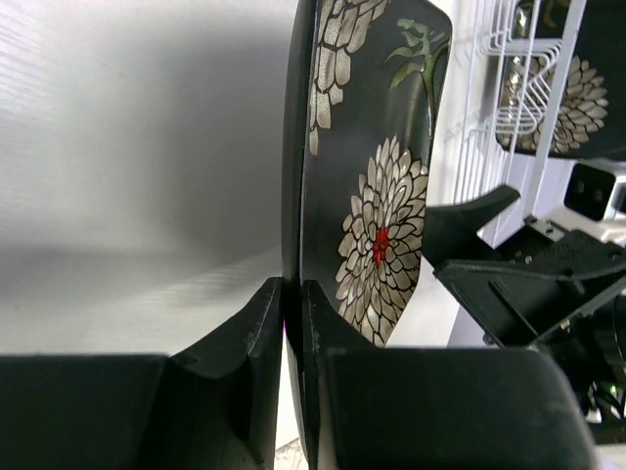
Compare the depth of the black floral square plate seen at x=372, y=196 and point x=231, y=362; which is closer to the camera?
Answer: point x=231, y=362
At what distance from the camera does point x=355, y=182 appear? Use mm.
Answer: 189 millimetres
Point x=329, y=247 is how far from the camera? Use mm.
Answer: 178 millimetres
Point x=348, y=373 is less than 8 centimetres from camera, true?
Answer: yes
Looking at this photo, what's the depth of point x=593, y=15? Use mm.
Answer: 426 millimetres
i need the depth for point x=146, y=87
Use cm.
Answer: 16.5 centimetres
